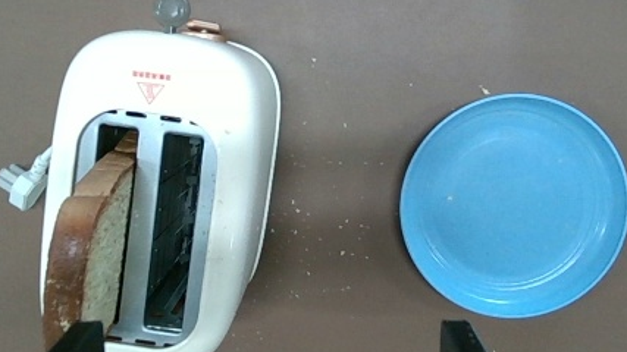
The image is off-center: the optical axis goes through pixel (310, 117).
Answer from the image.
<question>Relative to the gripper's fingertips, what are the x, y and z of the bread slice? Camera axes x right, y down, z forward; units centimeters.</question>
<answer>(-10.1, -0.1, 11.9)</answer>
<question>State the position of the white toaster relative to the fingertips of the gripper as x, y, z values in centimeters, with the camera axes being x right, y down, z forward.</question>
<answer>(-5.9, -7.7, 18.3)</answer>
